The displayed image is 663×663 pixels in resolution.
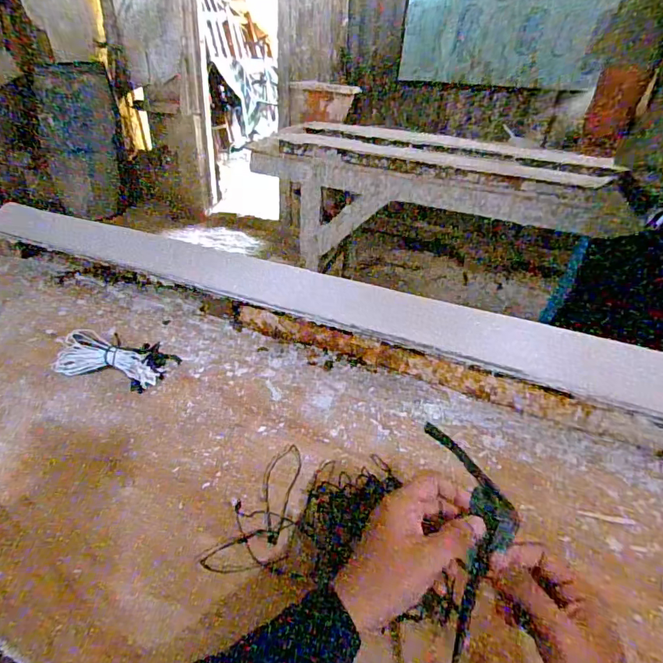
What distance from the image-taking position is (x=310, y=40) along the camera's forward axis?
2.101 meters

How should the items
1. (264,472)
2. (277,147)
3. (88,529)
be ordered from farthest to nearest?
1. (277,147)
2. (264,472)
3. (88,529)

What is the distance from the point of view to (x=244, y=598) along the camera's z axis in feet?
1.303

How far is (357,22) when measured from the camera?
7.114 ft

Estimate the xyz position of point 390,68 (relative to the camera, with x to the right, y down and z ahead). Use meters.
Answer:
(0.283, -1.340, 2.239)

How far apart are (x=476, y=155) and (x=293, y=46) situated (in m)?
1.345

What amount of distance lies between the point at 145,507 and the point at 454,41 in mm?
2356

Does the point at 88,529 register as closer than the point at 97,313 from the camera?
Yes

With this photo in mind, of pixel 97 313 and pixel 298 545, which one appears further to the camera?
pixel 97 313

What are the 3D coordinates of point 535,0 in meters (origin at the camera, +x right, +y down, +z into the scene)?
(0.823, -1.367, 1.869)

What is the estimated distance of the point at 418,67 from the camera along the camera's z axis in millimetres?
2196

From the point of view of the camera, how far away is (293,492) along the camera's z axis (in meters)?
0.485

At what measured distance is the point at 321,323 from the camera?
0.645 metres

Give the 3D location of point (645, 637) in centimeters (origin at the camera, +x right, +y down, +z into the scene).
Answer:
(24.4, 24.2, 42.5)

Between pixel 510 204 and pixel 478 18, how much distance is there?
1.198 m

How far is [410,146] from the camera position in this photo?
1.470 metres

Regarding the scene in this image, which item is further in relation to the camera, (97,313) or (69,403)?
(97,313)

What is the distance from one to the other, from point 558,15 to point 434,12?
0.517 meters

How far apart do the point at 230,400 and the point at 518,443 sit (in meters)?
0.345

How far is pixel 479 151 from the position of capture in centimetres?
145.1

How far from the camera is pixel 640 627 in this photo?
431 mm

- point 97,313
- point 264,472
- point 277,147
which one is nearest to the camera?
point 264,472

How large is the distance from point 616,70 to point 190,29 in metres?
2.216
